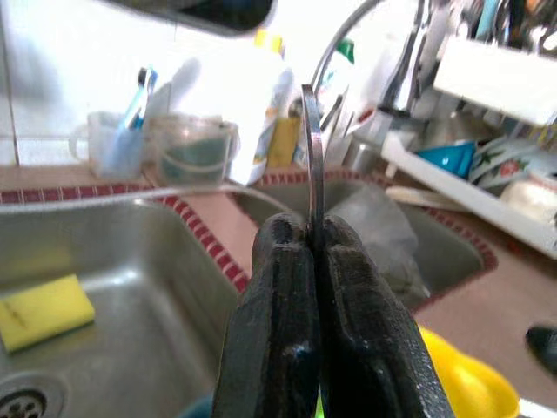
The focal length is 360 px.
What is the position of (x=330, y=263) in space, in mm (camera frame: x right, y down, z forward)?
(10, 12, 72)

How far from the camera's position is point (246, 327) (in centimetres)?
6.0

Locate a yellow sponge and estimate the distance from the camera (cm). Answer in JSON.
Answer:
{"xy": [43, 308], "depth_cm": 43.2}

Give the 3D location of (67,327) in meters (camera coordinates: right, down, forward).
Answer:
(-0.268, 0.151, 0.435)

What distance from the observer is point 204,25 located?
481mm

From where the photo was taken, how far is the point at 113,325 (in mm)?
465

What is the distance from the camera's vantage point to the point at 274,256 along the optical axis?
0.234 ft

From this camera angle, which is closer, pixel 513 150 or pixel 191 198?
pixel 191 198

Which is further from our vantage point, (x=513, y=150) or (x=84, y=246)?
(x=513, y=150)

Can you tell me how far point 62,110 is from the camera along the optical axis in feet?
1.468

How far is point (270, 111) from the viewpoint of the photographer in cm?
53.1

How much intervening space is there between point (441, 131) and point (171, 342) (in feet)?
2.231

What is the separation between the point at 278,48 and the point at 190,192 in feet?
0.804

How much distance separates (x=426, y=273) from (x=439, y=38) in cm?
48.1

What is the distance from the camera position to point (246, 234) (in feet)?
1.504

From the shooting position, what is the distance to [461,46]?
0.645m

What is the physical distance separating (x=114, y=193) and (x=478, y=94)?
0.642 m

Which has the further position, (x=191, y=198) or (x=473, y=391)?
(x=191, y=198)
